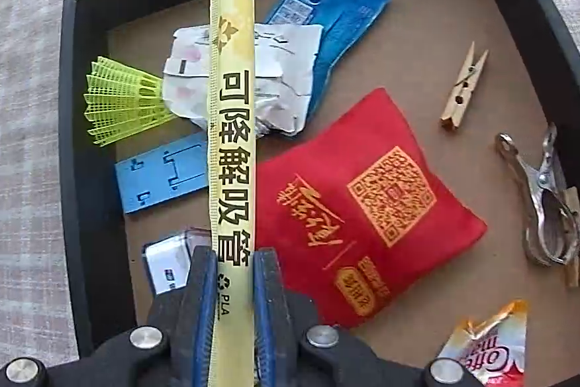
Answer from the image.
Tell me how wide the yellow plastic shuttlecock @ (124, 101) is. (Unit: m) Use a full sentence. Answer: For the yellow plastic shuttlecock @ (124, 101), the width is 0.05 meters.
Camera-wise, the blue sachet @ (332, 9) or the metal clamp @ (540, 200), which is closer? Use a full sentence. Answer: In the depth comparison of the blue sachet @ (332, 9) and the metal clamp @ (540, 200), the closer one is the metal clamp.
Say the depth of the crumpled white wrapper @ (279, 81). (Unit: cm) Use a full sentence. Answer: In this image, the depth of the crumpled white wrapper @ (279, 81) is roughly 24 centimeters.
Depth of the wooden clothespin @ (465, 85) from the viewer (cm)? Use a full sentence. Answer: The depth of the wooden clothespin @ (465, 85) is 22 centimeters.
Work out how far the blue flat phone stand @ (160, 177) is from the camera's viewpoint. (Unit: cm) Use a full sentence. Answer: The blue flat phone stand @ (160, 177) lies at roughly 26 centimeters from the camera.
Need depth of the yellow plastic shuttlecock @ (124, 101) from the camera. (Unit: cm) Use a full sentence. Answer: From where the picture was taken, the yellow plastic shuttlecock @ (124, 101) is about 24 centimeters away.
